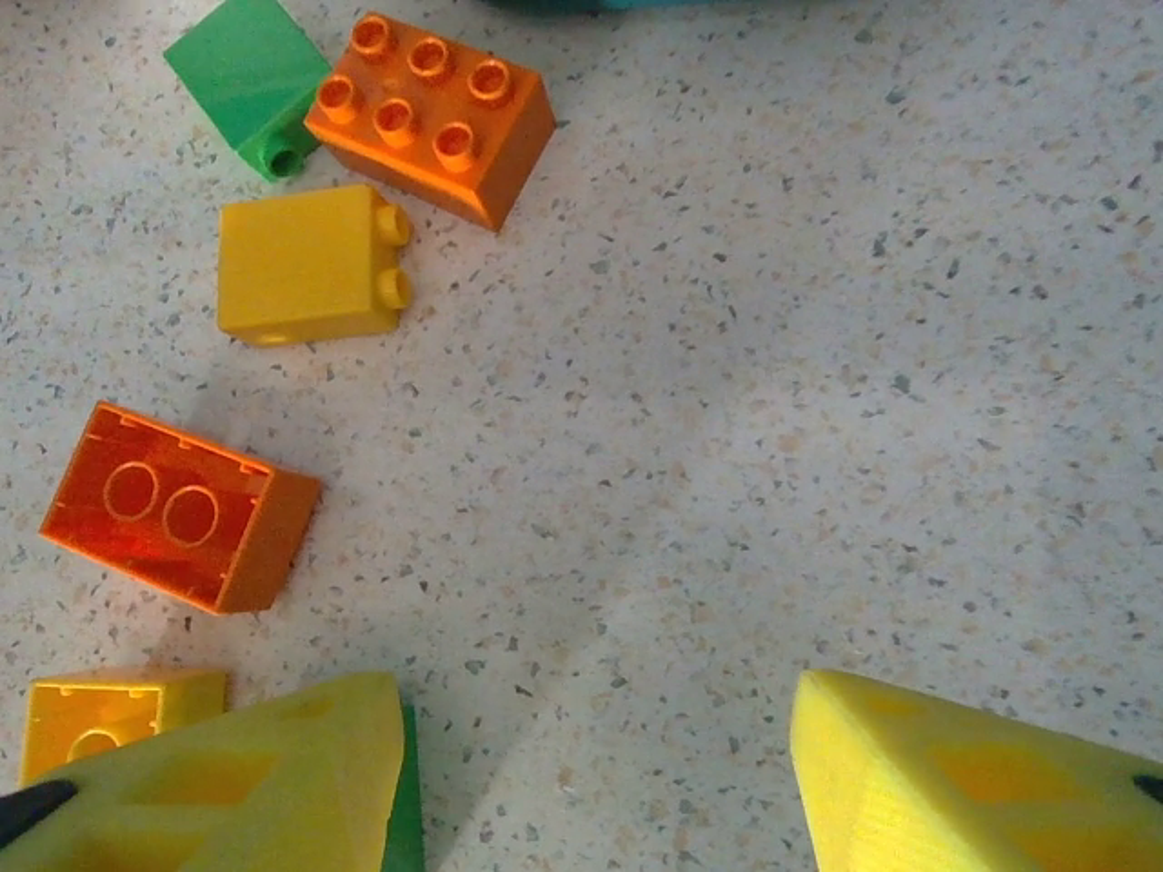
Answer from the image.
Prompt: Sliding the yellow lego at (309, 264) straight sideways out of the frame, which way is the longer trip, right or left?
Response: right

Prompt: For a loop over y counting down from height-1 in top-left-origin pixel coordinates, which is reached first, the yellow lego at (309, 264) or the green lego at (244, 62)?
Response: the yellow lego

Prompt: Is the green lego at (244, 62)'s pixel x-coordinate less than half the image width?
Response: yes

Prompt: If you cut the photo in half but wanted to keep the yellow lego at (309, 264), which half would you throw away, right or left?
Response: right

